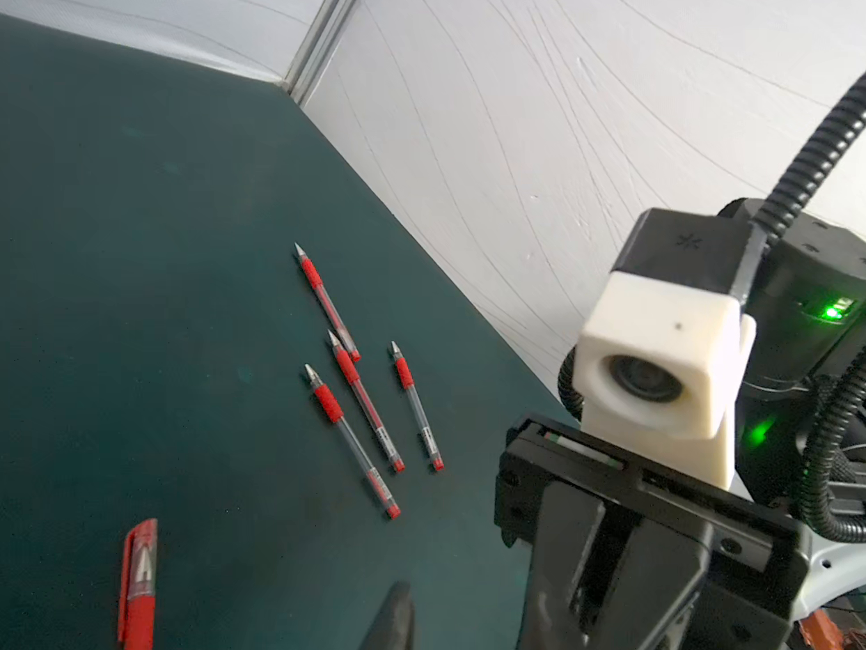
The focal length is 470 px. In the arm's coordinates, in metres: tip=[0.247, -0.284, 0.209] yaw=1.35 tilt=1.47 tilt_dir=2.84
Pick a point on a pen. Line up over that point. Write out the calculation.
Pen: at (317, 385)
Going straight down, the gripper lands: below the picture
Offset right in the picture ~ -0.006 m
Offset up in the picture ~ 0.238 m
Picture right, in the arm's axes = (cos(yaw), sin(yaw)) = (cos(1.35), sin(1.35)) = (0.219, 0.976)
Picture up, in the arm's axes = (-sin(yaw), cos(yaw)) = (-0.976, 0.219)
Move = offset right * picture right + offset up * picture up = -0.006 * (0.219, 0.976) + 0.238 * (-0.976, 0.219) = (-0.234, 0.046) m
New position = tip + move = (0.247, -0.284) + (-0.234, 0.046) = (0.013, -0.238) m
Length of the move = sqrt((-0.234)**2 + 0.046**2) = 0.238 m
Lined up already (within 0.02 m)? 0.238 >= 0.02, so no
